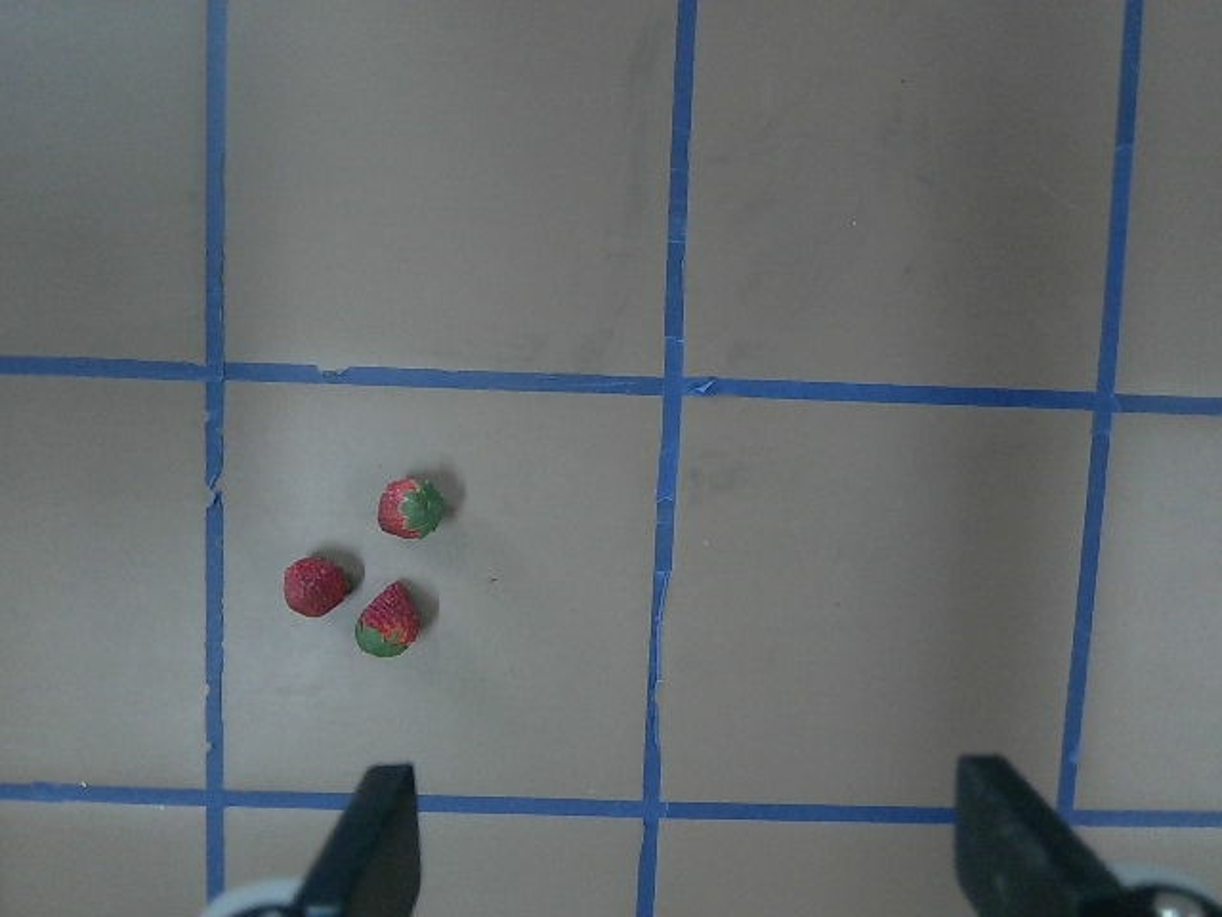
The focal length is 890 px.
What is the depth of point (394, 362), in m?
0.469
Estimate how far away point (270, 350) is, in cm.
46.7
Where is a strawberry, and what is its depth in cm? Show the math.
Pixel: (388, 625)
Opposite edges: (363, 650), (412, 601)
Apparent size = √((412 − 363)² + (650 − 601)²) = 69 px
Physical size ≈ 3.4 cm
Distance = focal length × physical size / apparent size = 890 × 3.4 / 69 = 43.9 cm
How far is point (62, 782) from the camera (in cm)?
48.7
